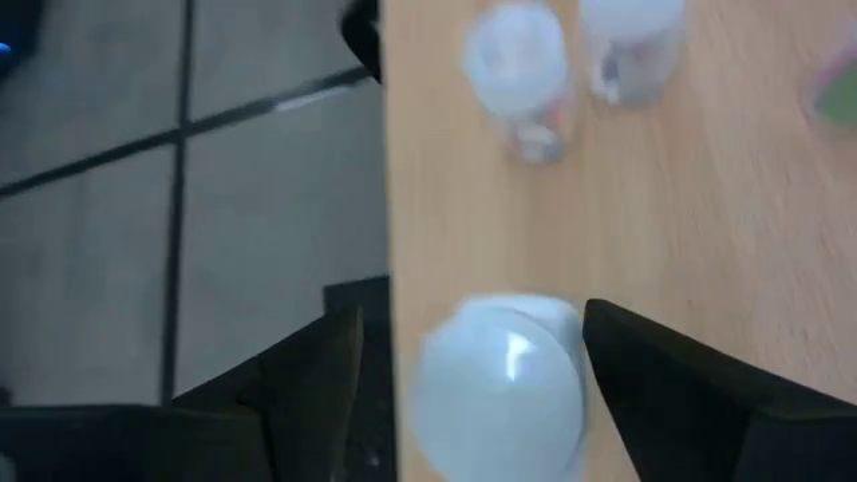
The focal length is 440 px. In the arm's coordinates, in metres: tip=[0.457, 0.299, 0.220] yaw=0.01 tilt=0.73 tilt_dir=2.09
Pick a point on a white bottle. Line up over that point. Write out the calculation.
White bottle: pixel (502, 386)
Going straight down, the gripper lands at: (472, 321)
Offset right in the picture ≈ 0.012 m
Offset up in the picture ≈ -0.015 m
Picture right, in the arm's axes = (cos(yaw), sin(yaw)) = (cos(0.01), sin(0.01)) = (1.000, 0.010)
Picture up, in the arm's axes = (-sin(yaw), cos(yaw)) = (-0.010, 1.000)
Move = offset right * picture right + offset up * picture up = 0.012 * (1.000, 0.010) + (-0.015) * (-0.010, 1.000) = (0.012, -0.015) m
New position = tip + move = (0.457, 0.299) + (0.012, -0.015) = (0.469, 0.284) m
Length of the move = sqrt(0.012^2 + (-0.015)^2) = 0.019 m
Lined up already (within 0.02 m)? 0.019 < 0.02, so yes
